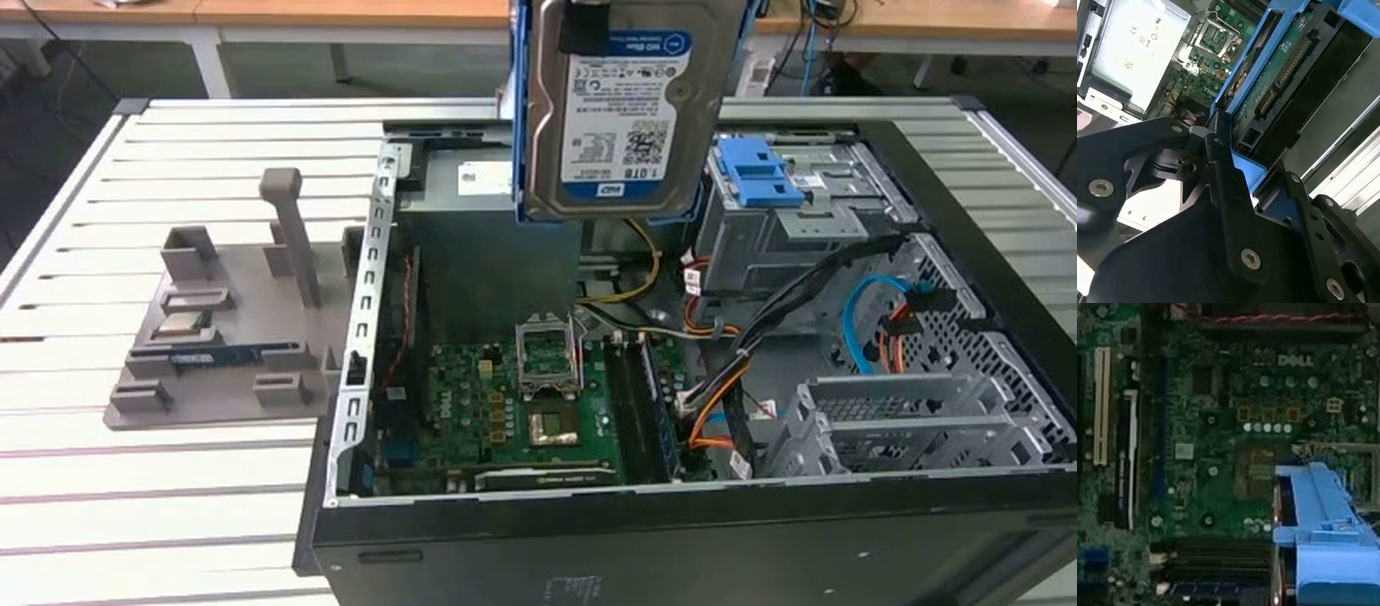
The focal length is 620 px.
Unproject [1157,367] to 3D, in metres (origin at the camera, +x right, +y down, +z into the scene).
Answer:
(-0.050, -0.062, 0.440)

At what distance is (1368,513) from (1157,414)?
0.164 m

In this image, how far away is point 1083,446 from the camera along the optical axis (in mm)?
474

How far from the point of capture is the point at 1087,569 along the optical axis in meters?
0.479

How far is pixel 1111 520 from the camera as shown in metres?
0.481

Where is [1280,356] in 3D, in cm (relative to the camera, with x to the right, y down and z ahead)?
(3.9, -7.3, 45.9)

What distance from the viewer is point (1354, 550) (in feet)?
0.446

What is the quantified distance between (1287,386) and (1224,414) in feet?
0.168

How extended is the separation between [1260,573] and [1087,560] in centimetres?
12.9

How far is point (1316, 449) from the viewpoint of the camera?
460mm

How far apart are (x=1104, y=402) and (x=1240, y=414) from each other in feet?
0.326

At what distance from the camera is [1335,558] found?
133 mm

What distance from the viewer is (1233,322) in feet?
1.036

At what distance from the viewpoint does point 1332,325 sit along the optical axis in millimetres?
314

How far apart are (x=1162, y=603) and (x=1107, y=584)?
4.3 centimetres

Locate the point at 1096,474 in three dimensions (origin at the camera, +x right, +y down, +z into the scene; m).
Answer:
(-0.097, 0.013, 0.478)

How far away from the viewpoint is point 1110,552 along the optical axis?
0.483 metres
